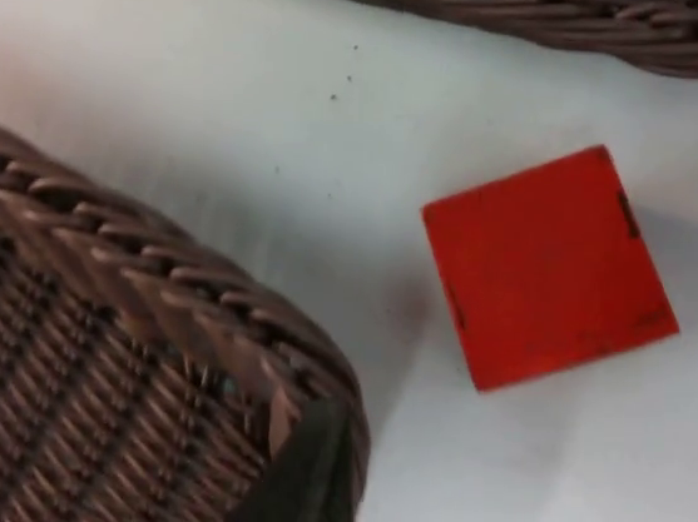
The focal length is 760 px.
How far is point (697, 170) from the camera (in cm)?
23.1
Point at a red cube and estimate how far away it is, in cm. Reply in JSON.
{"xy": [552, 283], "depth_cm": 18.5}
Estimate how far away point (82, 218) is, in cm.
19.6
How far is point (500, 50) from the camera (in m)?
0.251
